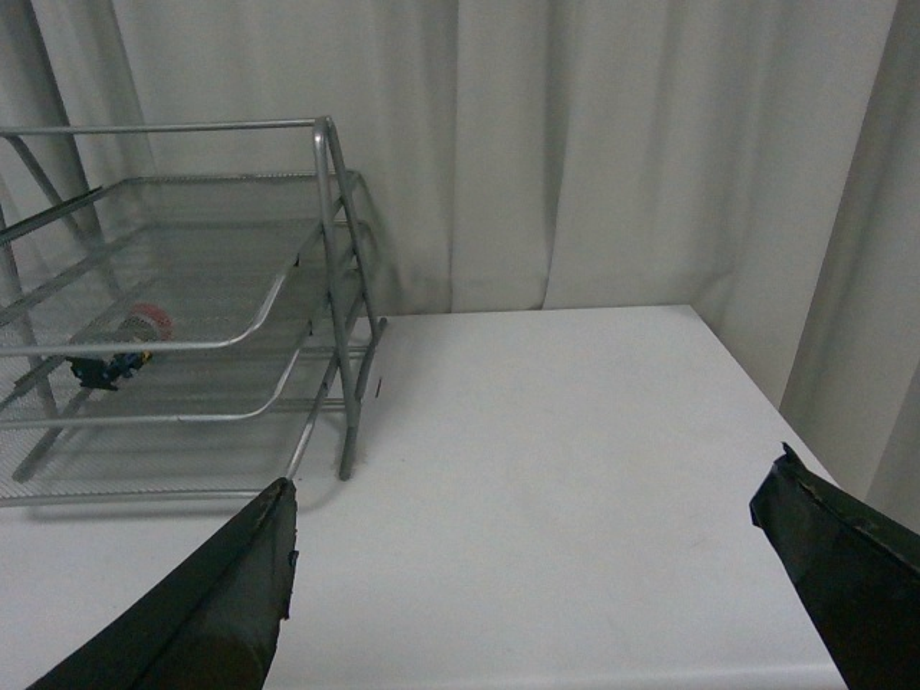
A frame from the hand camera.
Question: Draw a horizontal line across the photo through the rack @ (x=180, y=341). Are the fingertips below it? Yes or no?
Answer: Yes

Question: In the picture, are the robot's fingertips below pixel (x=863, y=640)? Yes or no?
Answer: No

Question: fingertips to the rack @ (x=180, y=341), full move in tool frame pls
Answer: 18.9 cm left, then 10.7 cm down, then 24.3 cm forward

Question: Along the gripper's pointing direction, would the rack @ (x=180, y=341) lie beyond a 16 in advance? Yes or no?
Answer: No

